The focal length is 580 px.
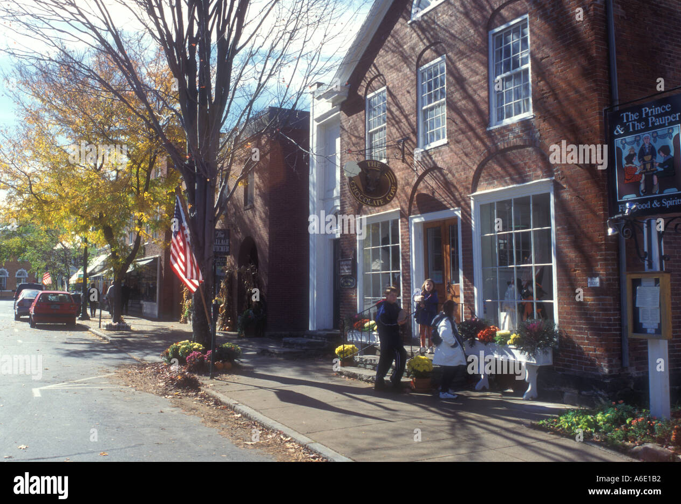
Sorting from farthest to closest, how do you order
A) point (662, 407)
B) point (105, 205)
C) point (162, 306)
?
1. point (162, 306)
2. point (105, 205)
3. point (662, 407)

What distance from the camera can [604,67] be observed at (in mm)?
8765

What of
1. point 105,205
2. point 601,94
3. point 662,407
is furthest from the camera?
point 105,205

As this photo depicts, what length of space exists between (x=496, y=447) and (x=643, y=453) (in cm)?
152

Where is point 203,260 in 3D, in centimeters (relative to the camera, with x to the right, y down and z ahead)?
(-311, 19, 1307)

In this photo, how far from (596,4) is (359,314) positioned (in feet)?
26.3

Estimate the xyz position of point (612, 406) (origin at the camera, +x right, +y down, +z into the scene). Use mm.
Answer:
(3616, 2054, 7714)

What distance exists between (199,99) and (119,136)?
9.86 metres

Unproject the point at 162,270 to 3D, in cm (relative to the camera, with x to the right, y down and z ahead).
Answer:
(-930, 97, 3022)

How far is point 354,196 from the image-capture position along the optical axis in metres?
12.4

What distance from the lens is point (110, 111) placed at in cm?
2027

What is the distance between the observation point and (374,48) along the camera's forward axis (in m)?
14.5

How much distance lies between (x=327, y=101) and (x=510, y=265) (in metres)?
7.95

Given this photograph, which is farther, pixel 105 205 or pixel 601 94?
pixel 105 205

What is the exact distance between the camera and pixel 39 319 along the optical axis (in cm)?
2422

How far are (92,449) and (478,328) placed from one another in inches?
256

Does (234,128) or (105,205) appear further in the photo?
(105,205)

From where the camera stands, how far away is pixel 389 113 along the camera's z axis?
13.7 metres

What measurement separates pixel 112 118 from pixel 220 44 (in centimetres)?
963

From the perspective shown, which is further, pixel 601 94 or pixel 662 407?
pixel 601 94

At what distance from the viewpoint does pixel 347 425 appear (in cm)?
755

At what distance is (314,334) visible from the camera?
648 inches

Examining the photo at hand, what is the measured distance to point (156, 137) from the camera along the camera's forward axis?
706 inches
